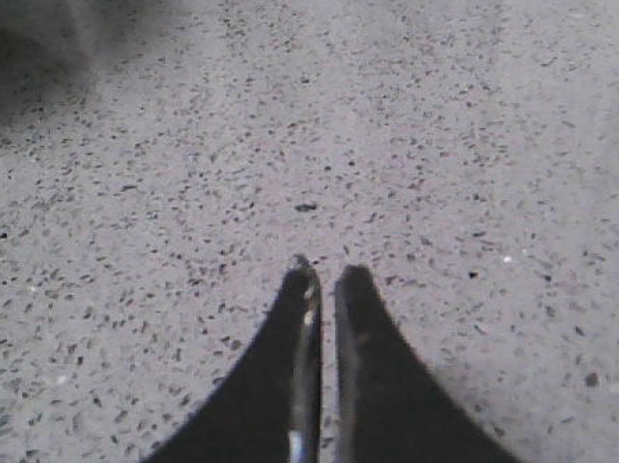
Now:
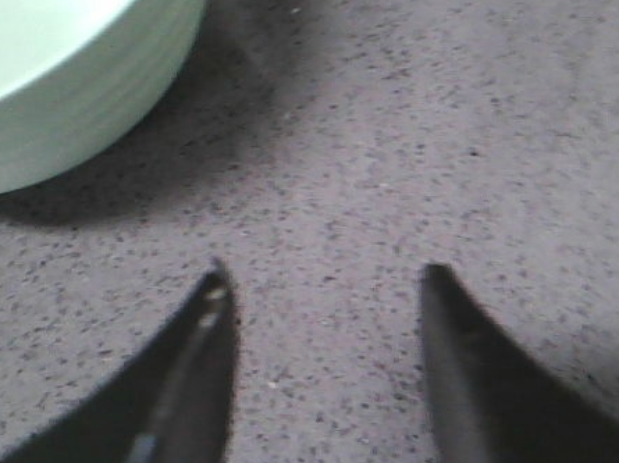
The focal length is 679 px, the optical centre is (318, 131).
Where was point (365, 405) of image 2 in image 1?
[150, 301]
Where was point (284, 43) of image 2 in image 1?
[118, 21]
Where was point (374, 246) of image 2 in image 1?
[188, 160]
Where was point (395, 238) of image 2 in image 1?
[213, 152]
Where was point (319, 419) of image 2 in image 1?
[87, 321]
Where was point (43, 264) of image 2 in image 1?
out of view
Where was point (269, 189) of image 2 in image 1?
[74, 124]
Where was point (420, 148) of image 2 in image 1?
[250, 83]
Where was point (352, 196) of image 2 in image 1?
[169, 123]
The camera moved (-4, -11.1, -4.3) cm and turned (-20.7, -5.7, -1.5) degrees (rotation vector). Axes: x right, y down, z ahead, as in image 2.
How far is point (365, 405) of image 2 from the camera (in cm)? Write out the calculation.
Match in image 1: (150, 301)
Lens distortion: small
With the camera's turn undone = (150, 301) rotated by (20.7, 5.7, 1.5) degrees = (223, 48)
Disparity in y = 48 - 405 = -357 px
Pixels from centre = 48 - 131 = -83 px
Depth = (focal length * move down - pixels from centre * move ahead) / disparity = (679 * (-11.1) - (-83) * (-4.3)) / (-357) = (-7536.9 - 356.9) / (-357) = -7893.8 / (-357) = 22.1 cm
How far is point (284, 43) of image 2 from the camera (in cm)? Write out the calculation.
Match in image 1: (118, 21)
Lens distortion: small
With the camera's turn undone = (118, 21) rotated by (20.7, 5.7, 1.5) degrees = (175, -258)
Disparity in y = -258 - 43 = -301 px
Pixels from centre = -258 - 131 = -389 px
Depth = (focal length * move down - pixels from centre * move ahead) / disparity = (679 * (-11.1) - (-389) * (-4.3)) / (-301) = (-7536.9 - 1672.7) / (-301) = -9209.6 / (-301) = 30.6 cm
